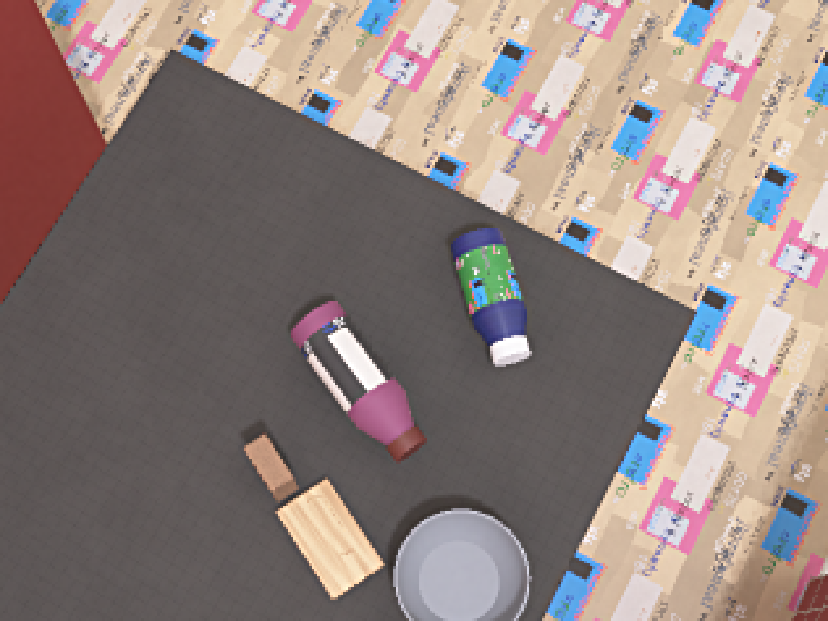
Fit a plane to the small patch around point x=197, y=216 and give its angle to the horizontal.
0°.

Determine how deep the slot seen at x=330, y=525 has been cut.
0.4 centimetres.

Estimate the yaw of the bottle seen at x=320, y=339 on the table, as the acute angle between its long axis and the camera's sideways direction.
54°.

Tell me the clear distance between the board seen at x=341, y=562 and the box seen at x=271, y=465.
0.6 centimetres.

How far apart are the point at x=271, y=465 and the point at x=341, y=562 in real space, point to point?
9.6 centimetres.

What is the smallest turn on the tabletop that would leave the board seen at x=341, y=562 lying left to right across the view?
56°.

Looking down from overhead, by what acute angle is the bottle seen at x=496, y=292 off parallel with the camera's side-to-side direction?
75°.

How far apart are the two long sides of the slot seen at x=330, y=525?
1.4 centimetres.

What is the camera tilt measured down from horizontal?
72°.

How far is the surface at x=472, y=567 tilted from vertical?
90°.

